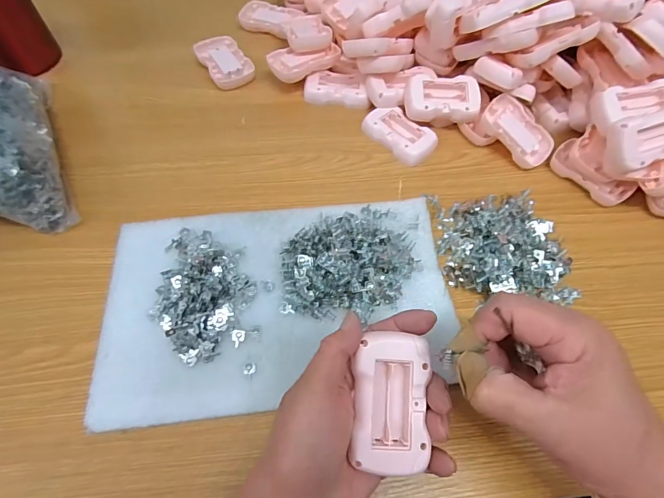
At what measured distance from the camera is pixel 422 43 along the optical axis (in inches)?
18.58

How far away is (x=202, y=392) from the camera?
29.9cm

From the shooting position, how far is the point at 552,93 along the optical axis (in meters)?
0.509

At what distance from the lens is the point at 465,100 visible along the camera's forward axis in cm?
45.4

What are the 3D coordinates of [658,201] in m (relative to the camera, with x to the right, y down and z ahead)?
(0.356, -0.051, 0.415)

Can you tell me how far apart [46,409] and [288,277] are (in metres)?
0.215

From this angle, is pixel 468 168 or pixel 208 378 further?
pixel 468 168

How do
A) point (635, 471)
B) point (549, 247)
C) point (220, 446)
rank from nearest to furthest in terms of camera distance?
point (635, 471)
point (220, 446)
point (549, 247)

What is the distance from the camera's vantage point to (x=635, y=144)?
14.68 inches

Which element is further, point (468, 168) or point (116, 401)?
point (468, 168)

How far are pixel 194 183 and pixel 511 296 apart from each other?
33.4 cm

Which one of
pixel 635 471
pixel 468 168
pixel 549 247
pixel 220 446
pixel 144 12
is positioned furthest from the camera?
pixel 144 12

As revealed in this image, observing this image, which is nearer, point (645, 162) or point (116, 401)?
point (116, 401)

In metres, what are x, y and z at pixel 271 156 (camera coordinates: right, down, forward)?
(-0.071, -0.107, 0.440)

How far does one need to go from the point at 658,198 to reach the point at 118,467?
1.870 ft

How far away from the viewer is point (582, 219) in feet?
1.378

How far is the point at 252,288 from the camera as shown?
34.6 centimetres

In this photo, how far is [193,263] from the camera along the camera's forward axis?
34.3 cm

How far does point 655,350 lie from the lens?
1.162 ft

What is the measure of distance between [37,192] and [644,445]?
480mm

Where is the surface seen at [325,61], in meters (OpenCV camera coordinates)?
(-0.008, -0.236, 0.479)

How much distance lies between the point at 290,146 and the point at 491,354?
323mm

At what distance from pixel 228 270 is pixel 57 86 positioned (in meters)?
0.369
